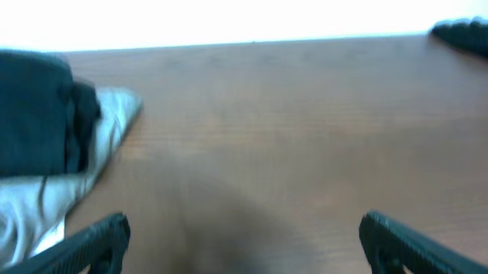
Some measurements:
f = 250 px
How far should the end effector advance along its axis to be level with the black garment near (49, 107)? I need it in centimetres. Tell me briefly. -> 15.3 centimetres in the pointing direction.
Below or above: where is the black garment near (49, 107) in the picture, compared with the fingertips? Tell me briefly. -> The black garment near (49, 107) appears above the fingertips in the picture.
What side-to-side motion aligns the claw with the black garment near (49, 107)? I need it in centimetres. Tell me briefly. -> 18.8 centimetres to the left, roughly.
